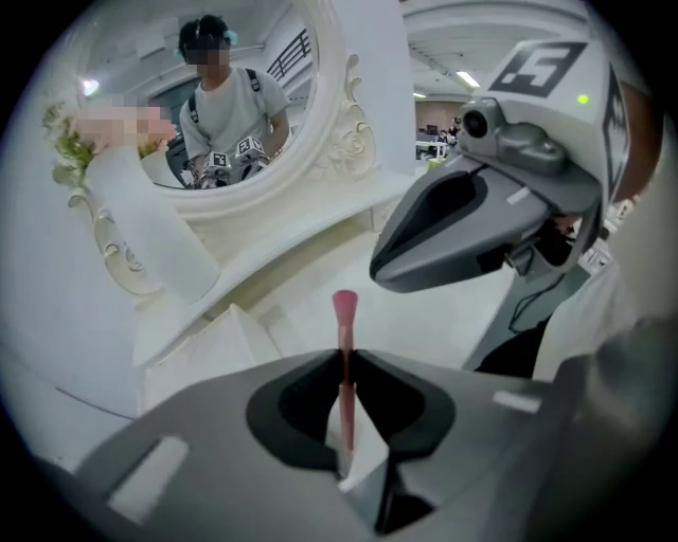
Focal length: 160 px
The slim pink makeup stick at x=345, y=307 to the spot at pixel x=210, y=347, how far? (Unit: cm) The distance from the slim pink makeup stick at x=345, y=307 to the spot at pixel x=210, y=347 is 18.7 cm.
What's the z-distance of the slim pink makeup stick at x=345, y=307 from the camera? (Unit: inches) The slim pink makeup stick at x=345, y=307 appears at a camera distance of 4.7 in.
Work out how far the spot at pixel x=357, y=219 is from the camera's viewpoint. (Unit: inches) Looking through the camera, the spot at pixel x=357, y=219 is about 15.7 in away.
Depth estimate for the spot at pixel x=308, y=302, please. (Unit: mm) In camera coordinates, the spot at pixel x=308, y=302 has a depth of 277 mm.
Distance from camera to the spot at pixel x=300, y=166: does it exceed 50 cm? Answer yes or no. No
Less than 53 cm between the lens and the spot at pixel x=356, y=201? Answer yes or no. Yes
